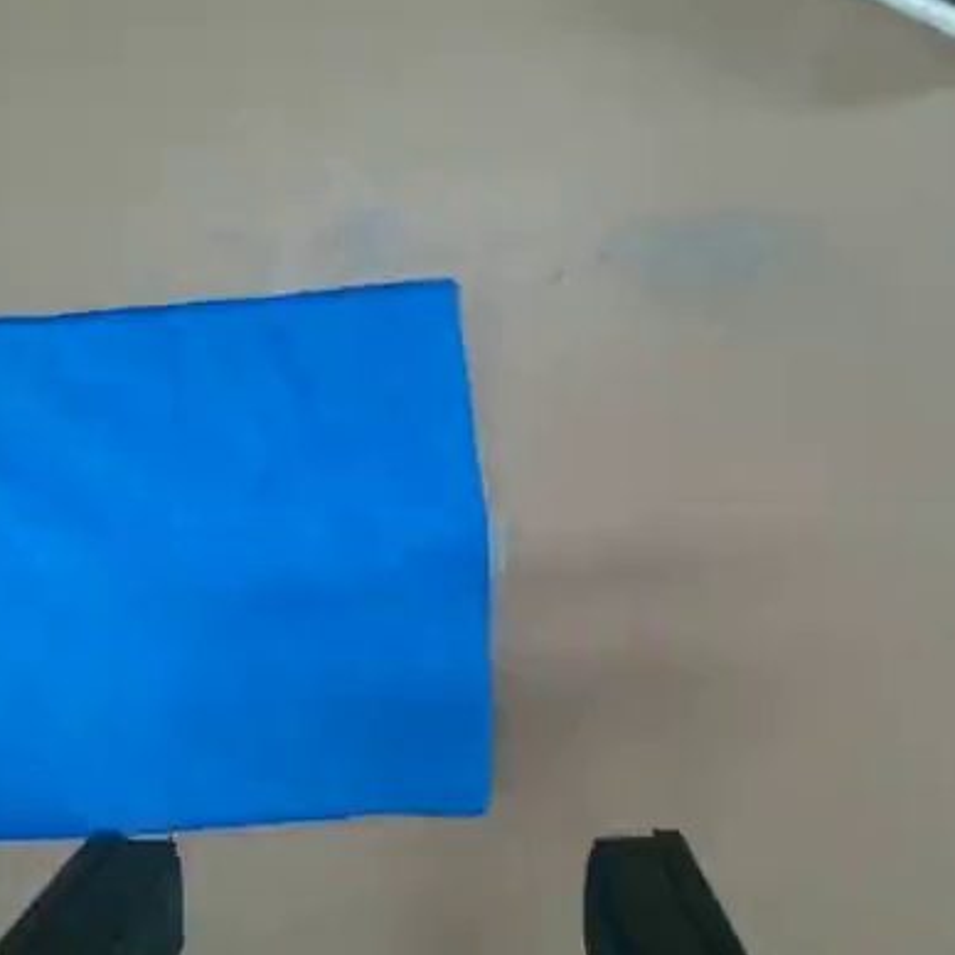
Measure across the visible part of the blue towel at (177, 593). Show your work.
Physical span ~ 34.2 cm
Edge pixels: (155, 308), (196, 825)
Span in the image = sqrt((196 - 155)**2 + (825 - 308)**2) = 519 px
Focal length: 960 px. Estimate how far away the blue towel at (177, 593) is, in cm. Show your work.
Depth = focal length * physical span / span in the image = 960 * 34.2 / 519 = 63.3 cm
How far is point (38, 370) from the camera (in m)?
0.592
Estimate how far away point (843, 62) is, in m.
0.570
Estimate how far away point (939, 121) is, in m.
0.577
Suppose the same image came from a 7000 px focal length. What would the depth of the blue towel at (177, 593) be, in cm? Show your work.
Depth = focal length * physical span / span in the image = 7000 * 34.2 / 519 = 461.3 cm
